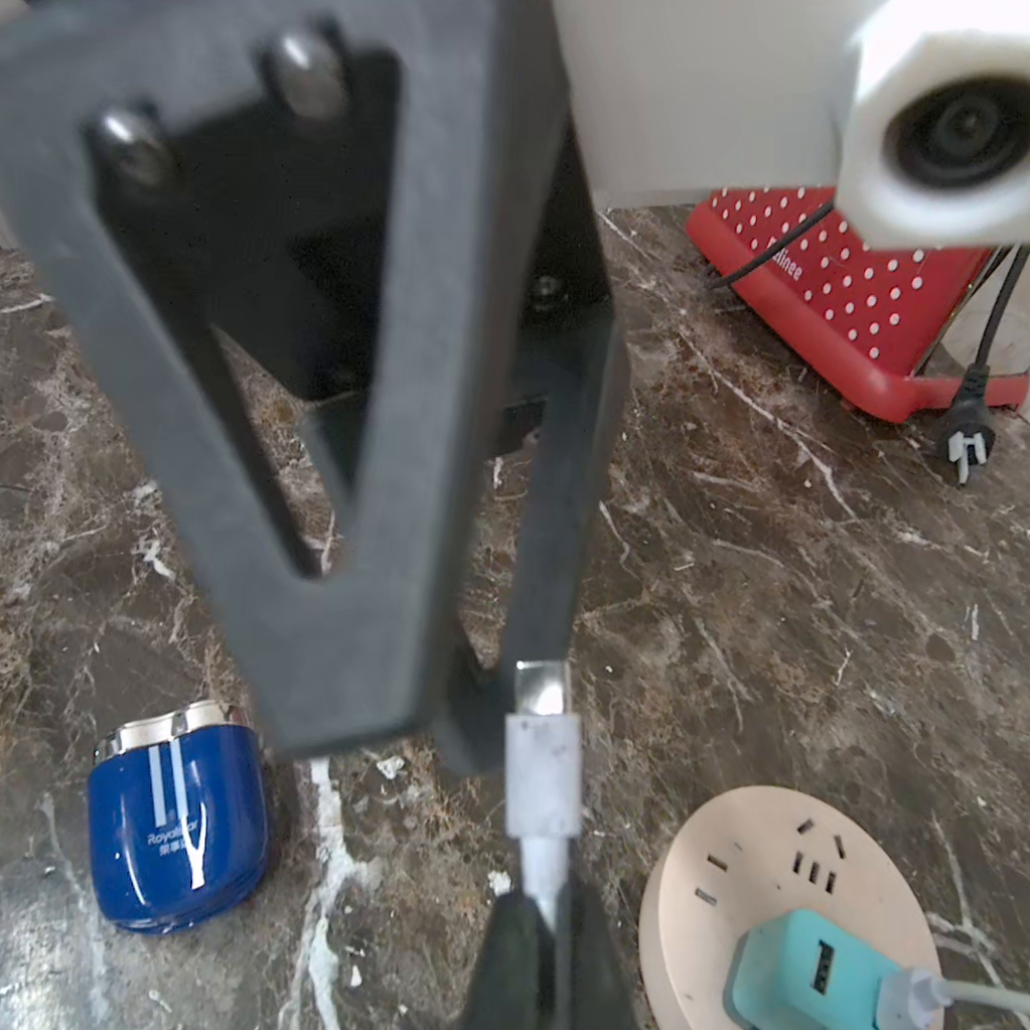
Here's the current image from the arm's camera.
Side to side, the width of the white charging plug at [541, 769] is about 10mm.
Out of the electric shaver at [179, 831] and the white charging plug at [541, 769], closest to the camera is the white charging plug.
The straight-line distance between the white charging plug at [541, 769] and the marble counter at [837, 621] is 318mm.
